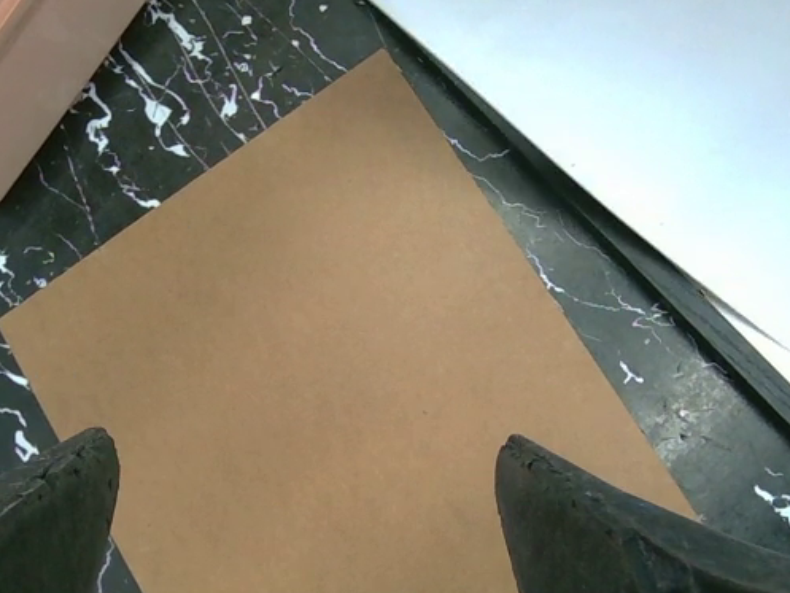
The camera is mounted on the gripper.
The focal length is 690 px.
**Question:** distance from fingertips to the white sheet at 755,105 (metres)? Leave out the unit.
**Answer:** 0.361

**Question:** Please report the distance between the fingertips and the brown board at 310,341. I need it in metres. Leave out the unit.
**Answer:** 0.264

